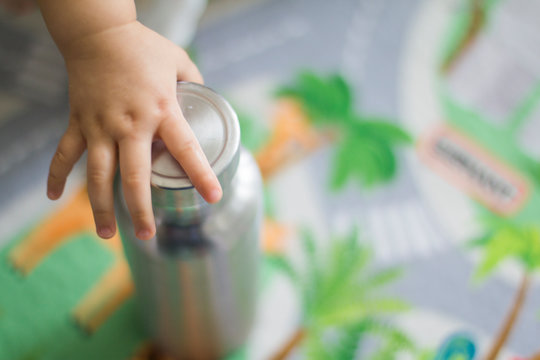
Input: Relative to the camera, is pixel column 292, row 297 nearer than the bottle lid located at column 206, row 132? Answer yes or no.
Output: No.
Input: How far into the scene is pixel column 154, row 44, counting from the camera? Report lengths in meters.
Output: 0.353
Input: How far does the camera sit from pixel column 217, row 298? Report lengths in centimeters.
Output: 42.9
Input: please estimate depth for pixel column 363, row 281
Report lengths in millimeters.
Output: 520
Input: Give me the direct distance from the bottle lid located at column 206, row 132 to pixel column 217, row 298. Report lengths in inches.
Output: 4.7
